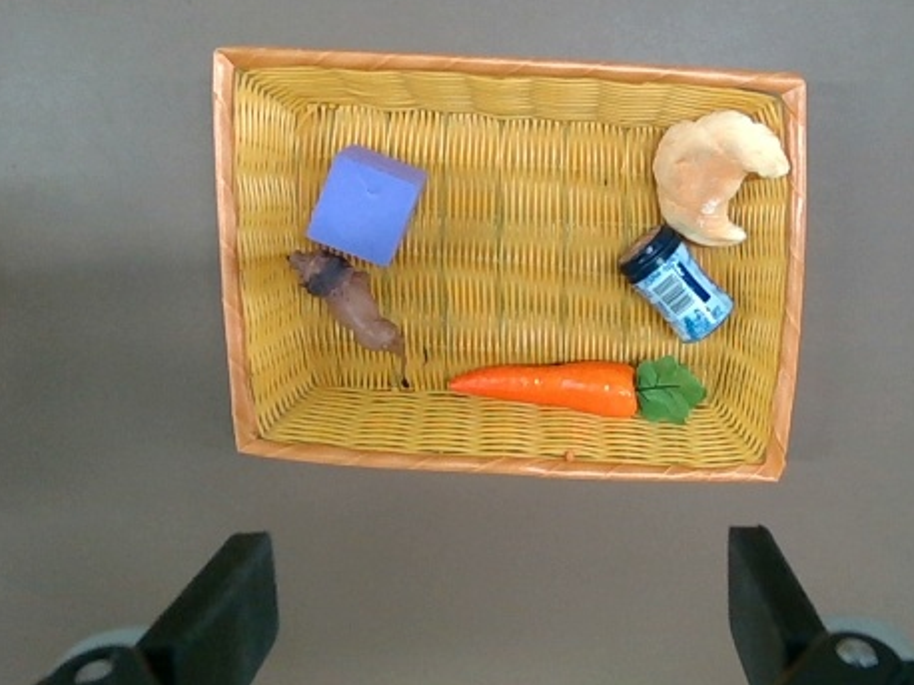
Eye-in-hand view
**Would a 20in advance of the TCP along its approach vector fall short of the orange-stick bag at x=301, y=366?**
I don't see any orange-stick bag in this image.

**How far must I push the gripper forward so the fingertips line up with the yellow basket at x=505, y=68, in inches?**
around 14.2in

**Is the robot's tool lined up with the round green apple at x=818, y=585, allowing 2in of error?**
The camera can't see the round green apple from here.

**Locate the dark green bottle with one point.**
I don't see a dark green bottle.

